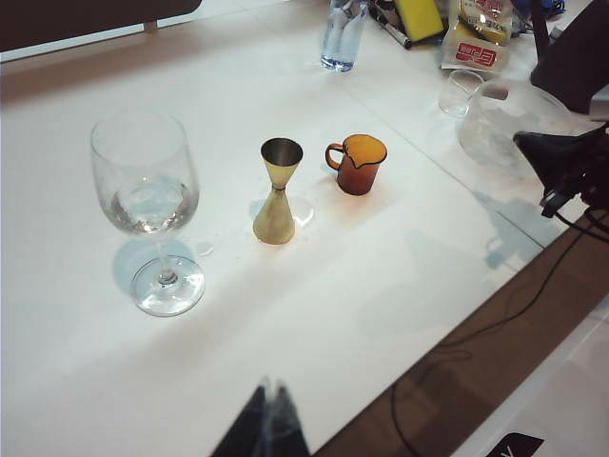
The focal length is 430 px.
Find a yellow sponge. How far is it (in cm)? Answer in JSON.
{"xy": [422, 21], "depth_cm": 85.2}
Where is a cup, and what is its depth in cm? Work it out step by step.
Pixel: (364, 152)
Edge pixels: (339, 186), (365, 134)
Span in pixels = sqrt((365 - 339)^2 + (186 - 134)^2) = 58 px
Physical span: about 7.5 cm
Depth = focal length * physical span / span in pixels = 430 * 7.5 / 58 = 55.6 cm
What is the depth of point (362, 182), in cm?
56.7
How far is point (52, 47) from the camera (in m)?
0.690
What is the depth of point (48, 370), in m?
0.392
